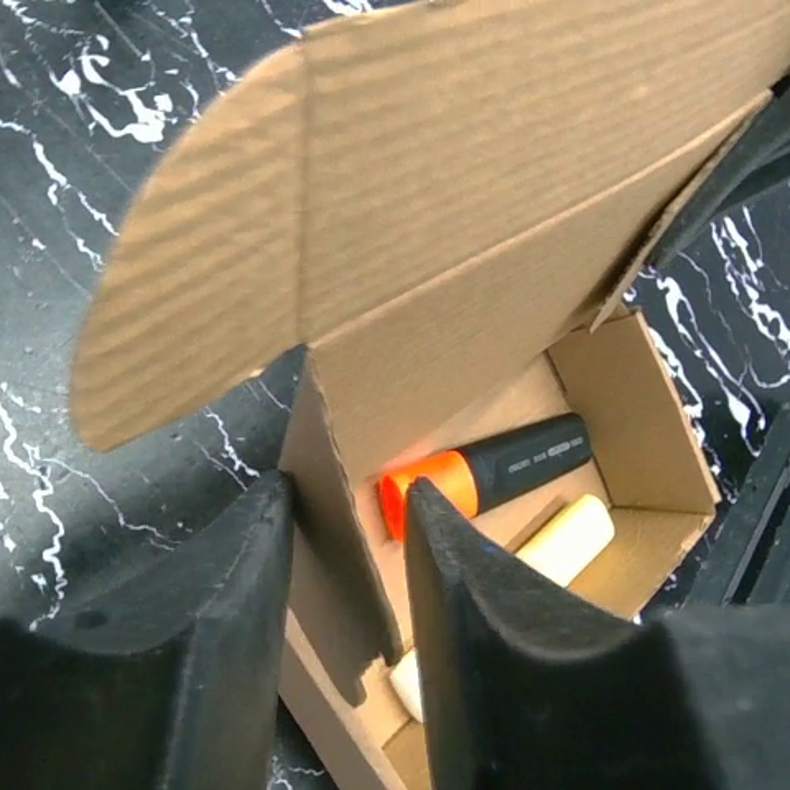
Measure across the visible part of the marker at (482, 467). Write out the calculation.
Physical size ~ 2.6 cm
Edge pixels: (475, 444), (496, 506)
Size in pixels = sqrt((496 - 475)**2 + (506 - 444)**2) = 65 px
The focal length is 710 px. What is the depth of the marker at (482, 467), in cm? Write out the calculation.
Distance from the camera = focal length * physical size / size in pixels = 710 * 2.6 / 65 = 28.4 cm
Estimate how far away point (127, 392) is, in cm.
9.5
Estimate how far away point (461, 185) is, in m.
0.118
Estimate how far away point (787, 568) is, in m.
0.391
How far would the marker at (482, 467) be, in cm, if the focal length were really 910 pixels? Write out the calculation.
Distance from the camera = focal length * physical size / size in pixels = 910 * 2.6 / 65 = 36.4 cm
